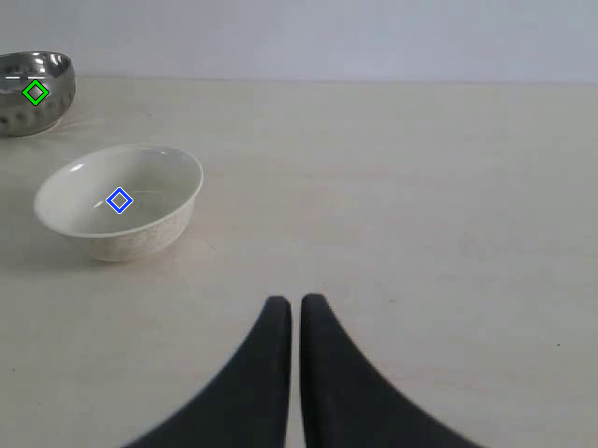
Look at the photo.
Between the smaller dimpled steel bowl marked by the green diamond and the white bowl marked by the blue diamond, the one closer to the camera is the white bowl.
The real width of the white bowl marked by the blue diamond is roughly 11.6 cm.
